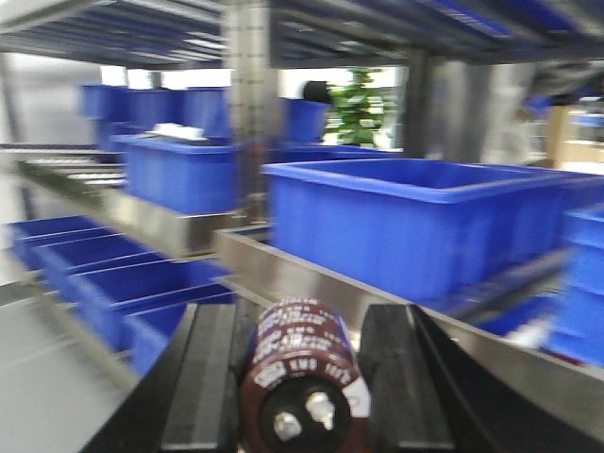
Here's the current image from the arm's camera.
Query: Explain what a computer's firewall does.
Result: It monitors network traffic and blocks connections that its rules don't allow.
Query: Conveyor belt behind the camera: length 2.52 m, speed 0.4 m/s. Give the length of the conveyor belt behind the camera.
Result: The conveyor belt behind the camera is 2.52 m long.
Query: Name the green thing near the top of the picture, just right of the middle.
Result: Leafy plant
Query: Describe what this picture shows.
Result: Dark gripper fingers hold a shiny dark red and white object in front of metal racks filled with blue bins.
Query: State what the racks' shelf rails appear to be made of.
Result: They appear to be made of metal.
Query: depth of the surface at (477,213)
Give it in cm.
Result: 66.7
